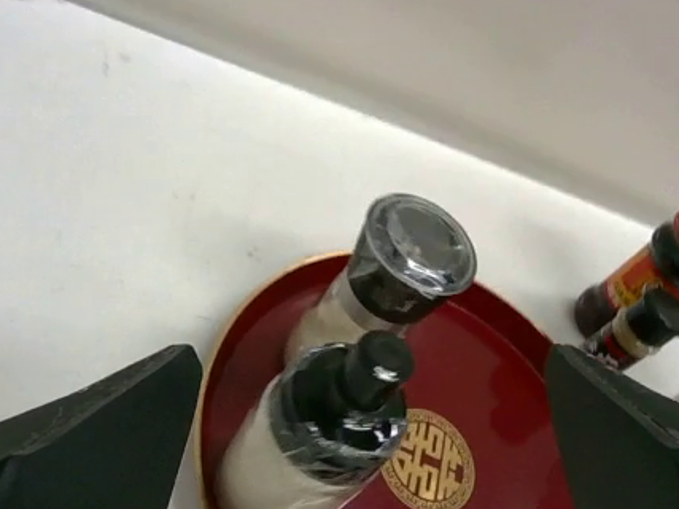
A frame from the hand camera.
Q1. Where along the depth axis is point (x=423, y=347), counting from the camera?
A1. That's 0.442 m.

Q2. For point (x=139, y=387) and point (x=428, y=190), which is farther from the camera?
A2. Point (x=428, y=190) is more distant.

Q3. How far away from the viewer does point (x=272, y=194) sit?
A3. It's about 0.483 m away.

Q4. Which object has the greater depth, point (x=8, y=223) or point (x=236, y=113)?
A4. Point (x=236, y=113).

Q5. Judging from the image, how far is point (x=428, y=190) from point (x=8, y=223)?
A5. Roughly 0.338 m in a straight line.

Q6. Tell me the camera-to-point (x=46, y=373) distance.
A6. Roughly 0.331 m.

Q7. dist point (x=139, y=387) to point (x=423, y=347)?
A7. Roughly 0.342 m in a straight line.

